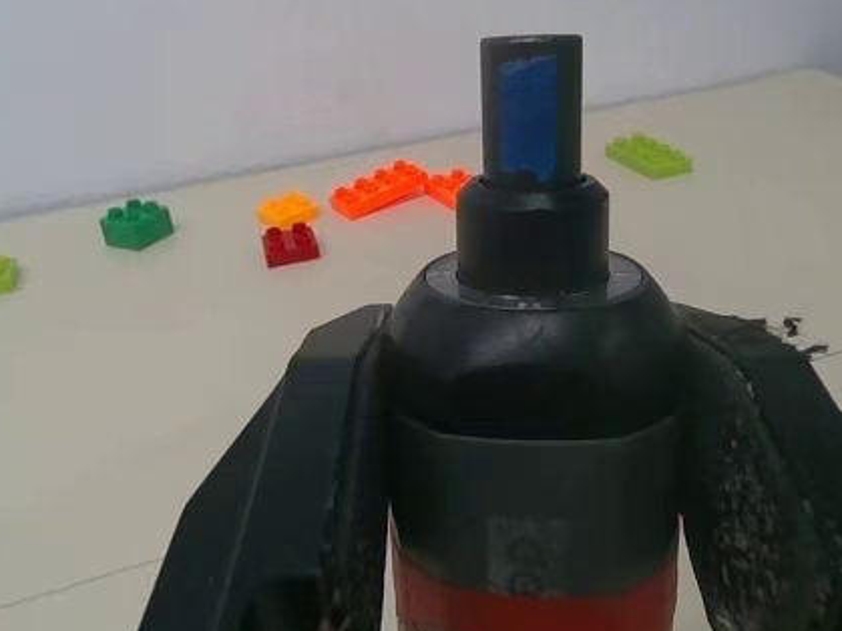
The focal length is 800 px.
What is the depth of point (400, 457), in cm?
8.5
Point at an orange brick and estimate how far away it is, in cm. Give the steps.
Position in the image: (394, 183)
Edges: (335, 210), (423, 170)
Span in pixels = sqrt((423 - 335)^2 + (210 - 170)^2) = 97 px
Physical span: about 6.5 cm
Distance = focal length * physical span / span in pixels = 800 * 6.5 / 97 = 53.6 cm
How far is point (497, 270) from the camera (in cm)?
8.2
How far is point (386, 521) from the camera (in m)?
0.086
